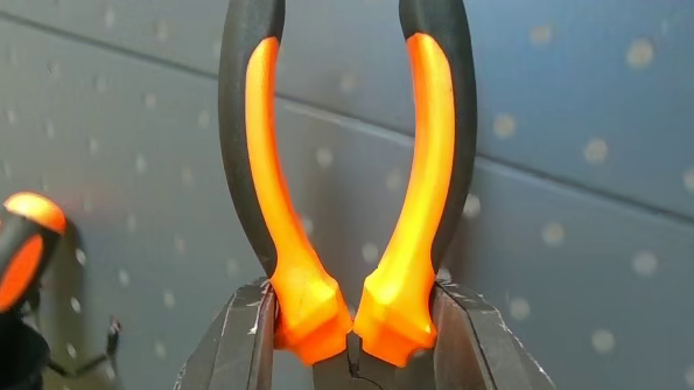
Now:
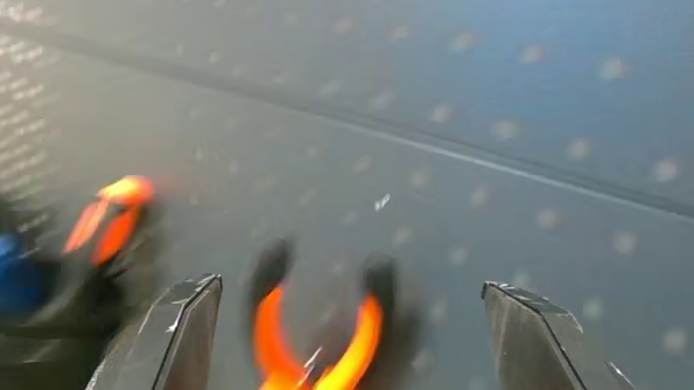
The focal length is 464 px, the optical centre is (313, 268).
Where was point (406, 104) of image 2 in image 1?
hidden
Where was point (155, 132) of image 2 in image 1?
[70, 132]
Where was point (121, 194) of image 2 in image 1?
[21, 216]
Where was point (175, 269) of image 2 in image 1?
[100, 314]
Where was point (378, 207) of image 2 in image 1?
hidden
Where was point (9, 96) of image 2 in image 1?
out of view
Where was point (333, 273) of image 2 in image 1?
hidden
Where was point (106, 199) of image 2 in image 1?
out of view
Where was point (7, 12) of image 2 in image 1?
out of view
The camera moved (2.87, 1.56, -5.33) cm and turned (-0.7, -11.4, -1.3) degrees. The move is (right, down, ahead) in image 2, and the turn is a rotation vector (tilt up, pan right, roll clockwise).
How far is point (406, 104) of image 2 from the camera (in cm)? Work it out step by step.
In image 1: hidden, so can't triangulate
Depth ≈ 17.8 cm
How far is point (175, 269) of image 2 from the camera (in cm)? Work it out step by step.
In image 1: (100, 314)
Lens distortion: small
Corrected for the turn = (100, 314) rotated by (0.7, 11.4, 1.3) degrees = (203, 302)
Shift in y = 302 − 269 = 33 px
Pixels from centre = 302 − 268 = 34 px
Depth = (focal length × move down − pixels from centre × move ahead) / shift = (464 × 1.56 − 34 × (-5.33)) / 33 = (723.84 − (-181.22)) / 33 = 905.06 / 33 = 27.4 cm
